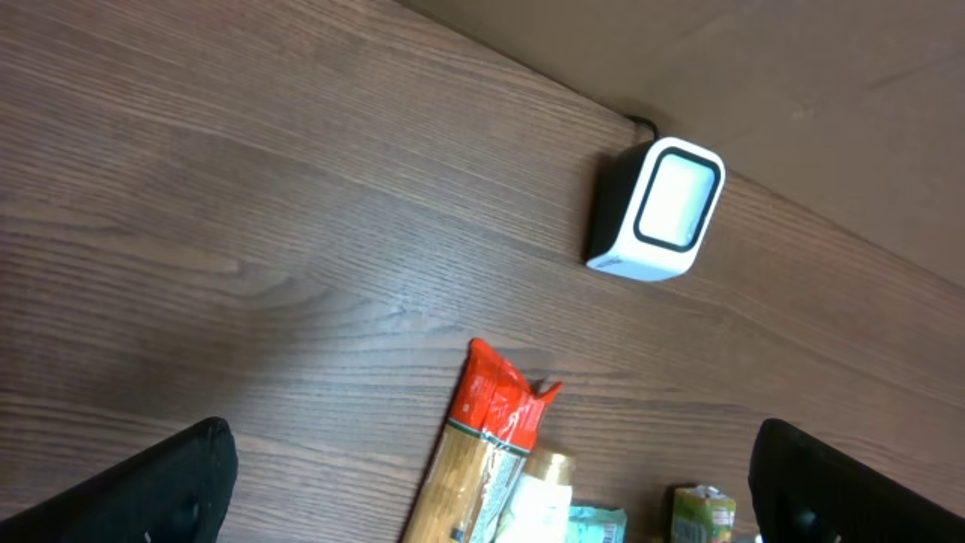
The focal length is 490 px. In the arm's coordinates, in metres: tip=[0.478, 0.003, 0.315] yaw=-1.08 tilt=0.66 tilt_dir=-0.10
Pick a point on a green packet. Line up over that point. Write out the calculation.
Green packet: at (588, 519)
Spot straight below the gripper: (321, 340)
Offset right in the image: about 0.244 m
Offset up in the image: about -0.170 m
Image right, in the arm's axes = (cos(yaw), sin(yaw)) = (cos(-1.08), sin(-1.08)) = (0.471, -0.882)
Image up, in the arm's axes = (-sin(yaw), cos(yaw)) = (0.882, 0.471)
Move = offset right * image right + offset up * image up = 0.244 * (0.471, -0.882) + (-0.170) * (0.882, 0.471) = (-0.035, -0.295) m
New position = tip + move = (0.478, 0.003) + (-0.035, -0.295) = (0.443, -0.292) m
Length of the move = sqrt((-0.035)^2 + (-0.295)^2) = 0.297 m
Lined up before moving (within 0.02 m)? 0.297 >= 0.02, so no
